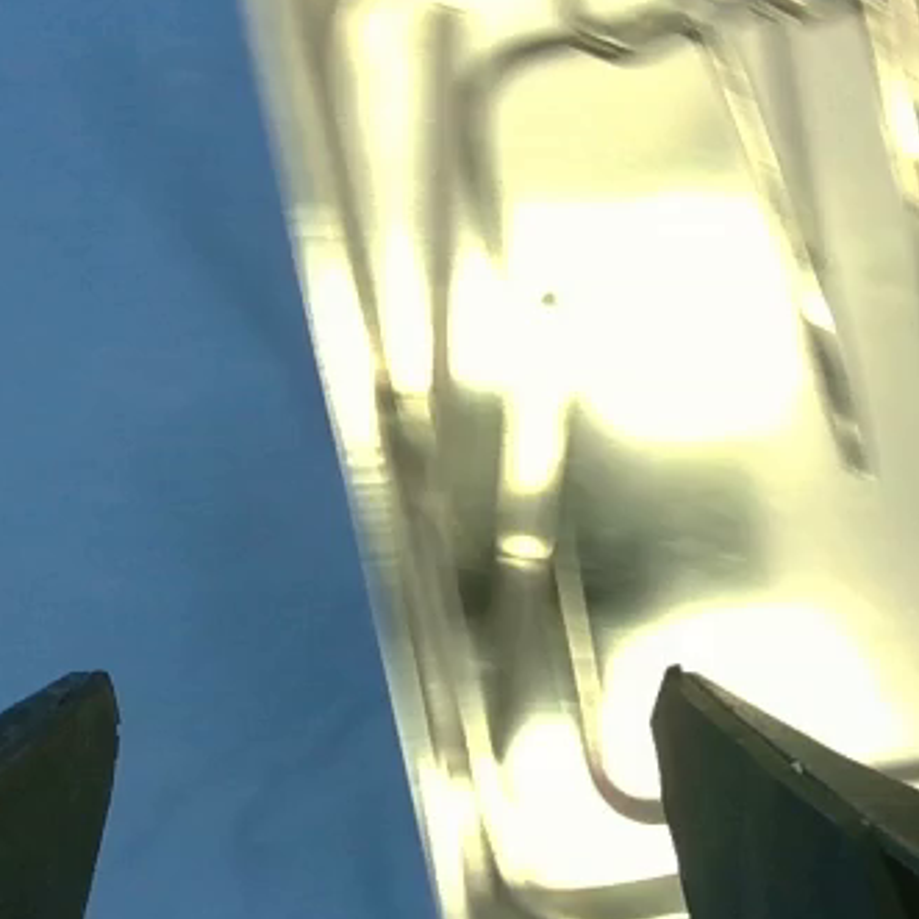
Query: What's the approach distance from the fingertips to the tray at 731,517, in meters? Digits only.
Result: 0.078
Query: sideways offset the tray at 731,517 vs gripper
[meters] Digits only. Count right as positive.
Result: 0.075
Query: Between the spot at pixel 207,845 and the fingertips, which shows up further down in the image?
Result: the spot at pixel 207,845
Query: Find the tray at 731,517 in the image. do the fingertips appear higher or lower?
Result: lower
